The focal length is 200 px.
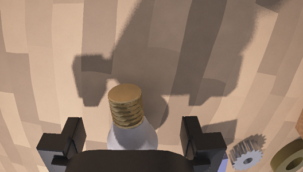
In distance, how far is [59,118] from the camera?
0.187 meters

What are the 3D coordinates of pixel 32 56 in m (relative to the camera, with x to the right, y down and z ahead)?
(-0.103, -0.026, 0.149)

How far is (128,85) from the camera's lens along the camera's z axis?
0.151m

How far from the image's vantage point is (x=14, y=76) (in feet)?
0.518

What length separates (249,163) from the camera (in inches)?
8.49

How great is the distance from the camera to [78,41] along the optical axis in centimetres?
14.5

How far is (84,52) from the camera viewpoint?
0.492ft

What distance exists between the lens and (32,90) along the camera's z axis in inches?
6.58

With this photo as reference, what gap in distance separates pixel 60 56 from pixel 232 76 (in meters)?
0.149

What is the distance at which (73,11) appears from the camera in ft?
0.433

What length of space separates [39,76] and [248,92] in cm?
19.7

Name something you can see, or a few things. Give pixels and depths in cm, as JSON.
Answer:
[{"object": "gear", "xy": [245, 153], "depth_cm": 20.4}, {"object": "bulb", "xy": [129, 120], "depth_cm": 14.3}]

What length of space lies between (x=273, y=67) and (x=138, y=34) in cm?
12.8

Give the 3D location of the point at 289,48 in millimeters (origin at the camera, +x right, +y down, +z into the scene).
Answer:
(130, -36, 153)

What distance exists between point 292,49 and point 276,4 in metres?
0.050
